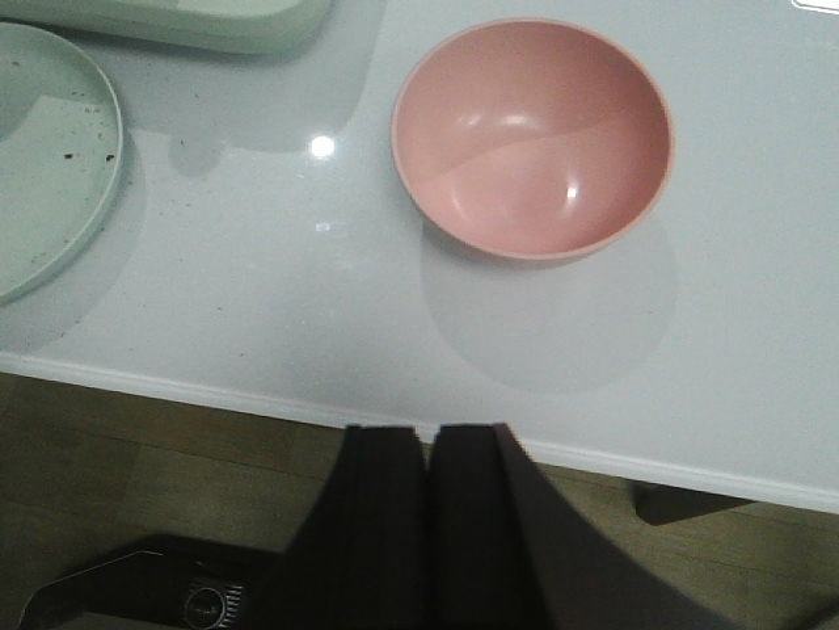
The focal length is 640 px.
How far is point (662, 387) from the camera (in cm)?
32.6
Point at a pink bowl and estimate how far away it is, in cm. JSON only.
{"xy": [531, 137], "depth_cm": 36.7}
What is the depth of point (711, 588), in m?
1.012
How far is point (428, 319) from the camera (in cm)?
34.1
